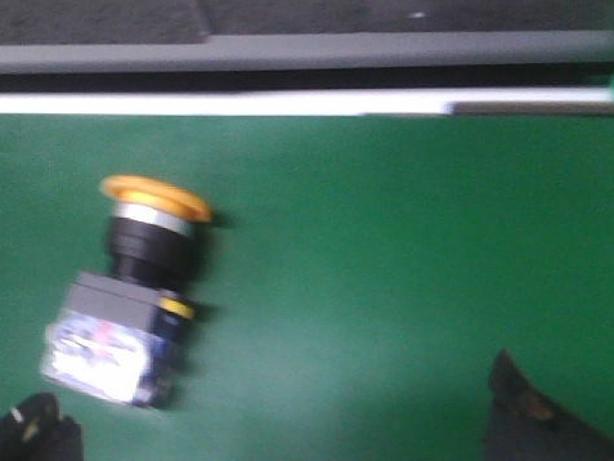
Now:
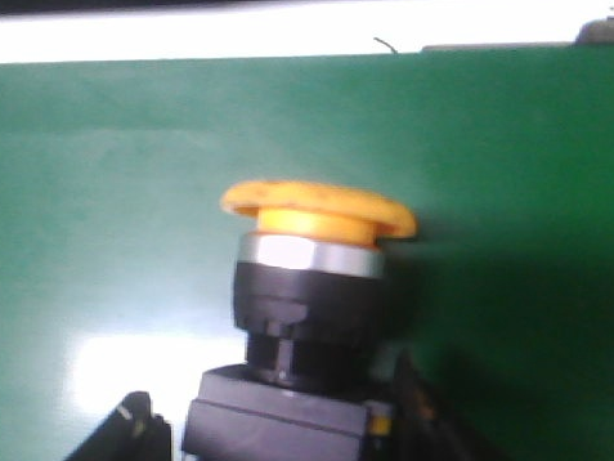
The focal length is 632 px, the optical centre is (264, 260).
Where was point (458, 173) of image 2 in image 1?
[386, 182]
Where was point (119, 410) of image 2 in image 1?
on the gripper
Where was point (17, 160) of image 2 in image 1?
[119, 169]
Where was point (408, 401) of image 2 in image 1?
on the gripper
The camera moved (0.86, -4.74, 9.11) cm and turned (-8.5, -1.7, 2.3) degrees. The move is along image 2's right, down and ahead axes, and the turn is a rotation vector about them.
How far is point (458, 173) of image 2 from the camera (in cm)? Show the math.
Same point in image 1: (386, 182)
Lens distortion: small
Corrected for the turn = (386, 182) rotated by (8.5, 1.7, -2.3) degrees = (404, 78)
Disparity in y = 78 − 173 = -95 px
Pixels from centre = 78 − 260 = -182 px
Depth = (focal length × move down − pixels from centre × move ahead) ÷ disparity = (632 × (-4.74) − (-182) × 9.11) ÷ (-95) = (-2995.68 − (-1658.02)) ÷ (-95) = -1337.66 ÷ (-95) = 14.1 cm
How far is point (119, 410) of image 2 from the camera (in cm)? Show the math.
Same point in image 1: it moves with the camera, so can't triangulate
Depth by eye ≈ 10.3 cm
